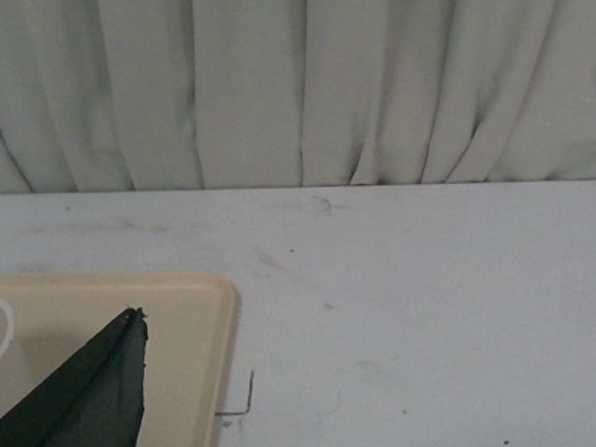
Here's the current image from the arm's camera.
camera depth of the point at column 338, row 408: 41.1 centimetres
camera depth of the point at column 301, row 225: 58.7 centimetres
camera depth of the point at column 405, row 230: 57.7 centimetres
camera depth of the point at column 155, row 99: 54.8 centimetres
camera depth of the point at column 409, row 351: 45.0 centimetres
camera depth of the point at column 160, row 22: 49.4 centimetres
